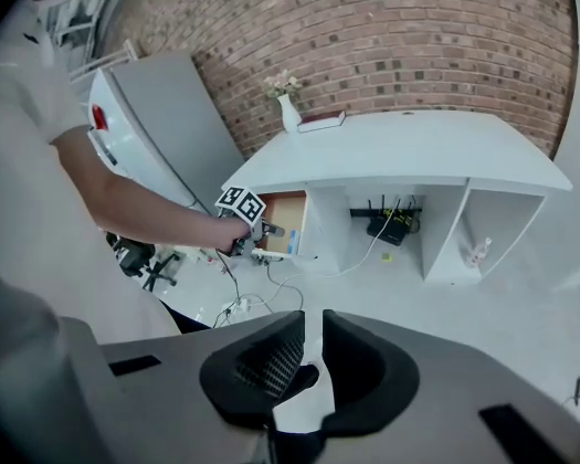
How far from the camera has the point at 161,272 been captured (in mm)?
1971

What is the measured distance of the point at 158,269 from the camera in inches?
70.15

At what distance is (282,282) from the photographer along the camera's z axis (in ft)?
3.93

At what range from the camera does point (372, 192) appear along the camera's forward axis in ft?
3.24

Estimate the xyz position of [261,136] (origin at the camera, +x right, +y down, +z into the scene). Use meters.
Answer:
(-0.217, -0.680, 1.102)

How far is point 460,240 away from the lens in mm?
721

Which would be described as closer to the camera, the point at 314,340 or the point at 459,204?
the point at 459,204

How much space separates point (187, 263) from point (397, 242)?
2.12 meters

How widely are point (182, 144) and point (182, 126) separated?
0.350ft

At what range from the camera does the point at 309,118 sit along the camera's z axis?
0.81 meters

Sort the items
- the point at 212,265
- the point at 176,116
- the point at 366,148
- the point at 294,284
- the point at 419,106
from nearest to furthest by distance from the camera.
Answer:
the point at 366,148 → the point at 419,106 → the point at 176,116 → the point at 294,284 → the point at 212,265

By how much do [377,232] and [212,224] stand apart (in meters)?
1.08

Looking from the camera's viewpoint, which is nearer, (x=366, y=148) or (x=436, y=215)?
(x=366, y=148)

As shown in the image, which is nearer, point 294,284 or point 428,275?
point 428,275

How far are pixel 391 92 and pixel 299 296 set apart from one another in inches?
51.65

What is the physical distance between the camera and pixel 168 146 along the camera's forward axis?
28.90 inches

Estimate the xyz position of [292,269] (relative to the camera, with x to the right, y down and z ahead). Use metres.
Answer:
(0.014, 0.275, 1.237)

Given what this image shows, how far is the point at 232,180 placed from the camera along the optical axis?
0.73m

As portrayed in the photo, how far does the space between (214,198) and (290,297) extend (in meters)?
0.82

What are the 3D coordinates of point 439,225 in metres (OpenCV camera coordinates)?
(0.681, -0.021, 0.602)

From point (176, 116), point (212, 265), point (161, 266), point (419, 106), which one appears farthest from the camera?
point (161, 266)

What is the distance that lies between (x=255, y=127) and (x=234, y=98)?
246 millimetres

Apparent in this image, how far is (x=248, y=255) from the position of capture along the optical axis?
0.42 m
